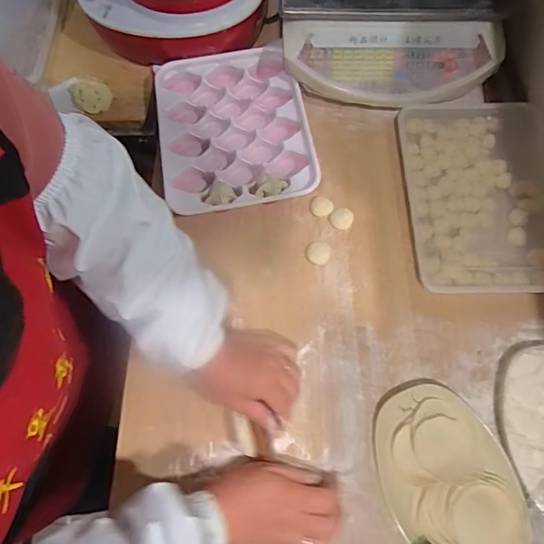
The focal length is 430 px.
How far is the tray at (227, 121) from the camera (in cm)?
66.1
